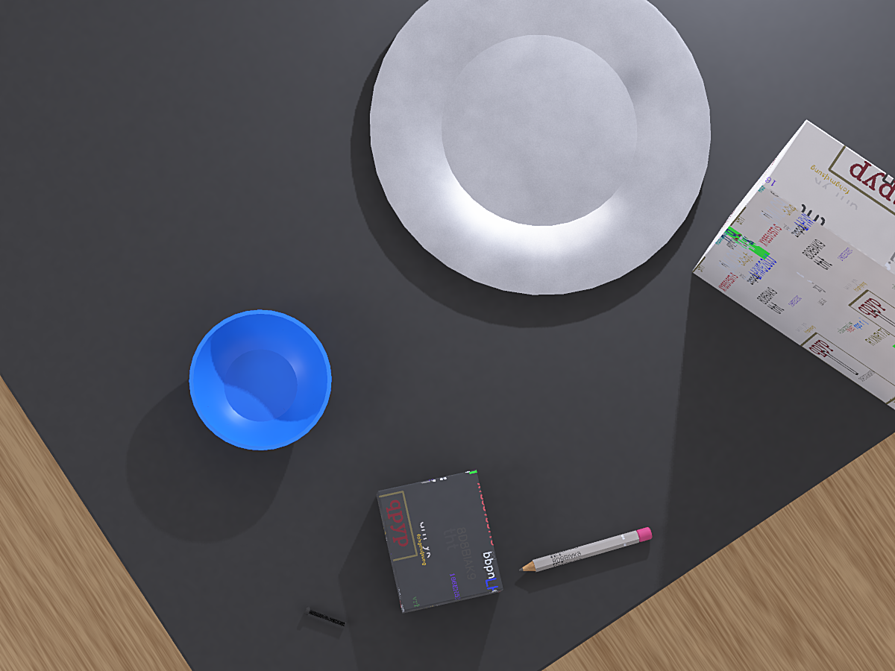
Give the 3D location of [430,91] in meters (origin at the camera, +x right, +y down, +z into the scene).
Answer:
(-0.013, -0.188, 2.087)

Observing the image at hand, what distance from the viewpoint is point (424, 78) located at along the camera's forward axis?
2.09 metres

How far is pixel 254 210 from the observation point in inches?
81.58

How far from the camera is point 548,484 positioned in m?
2.05

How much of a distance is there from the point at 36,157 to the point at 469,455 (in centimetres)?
40.1

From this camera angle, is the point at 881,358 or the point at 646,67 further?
the point at 646,67

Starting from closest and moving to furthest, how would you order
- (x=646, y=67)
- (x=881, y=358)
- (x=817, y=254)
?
(x=817, y=254)
(x=881, y=358)
(x=646, y=67)

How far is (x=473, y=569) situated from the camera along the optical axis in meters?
2.01

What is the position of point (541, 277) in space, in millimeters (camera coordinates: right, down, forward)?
(72, -44, 2063)

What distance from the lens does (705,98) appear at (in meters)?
2.09

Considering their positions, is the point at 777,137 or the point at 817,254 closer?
the point at 817,254

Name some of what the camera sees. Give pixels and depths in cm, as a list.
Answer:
- plate (540, 138): 209.1 cm
- bolt (323, 616): 202.1 cm

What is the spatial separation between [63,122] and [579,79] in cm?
39.9

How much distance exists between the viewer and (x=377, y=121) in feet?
6.80

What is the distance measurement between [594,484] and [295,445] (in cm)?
22.8

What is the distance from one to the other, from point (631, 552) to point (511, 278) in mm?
226

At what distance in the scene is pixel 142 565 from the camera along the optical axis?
2.02 meters

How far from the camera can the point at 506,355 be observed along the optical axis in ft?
6.78
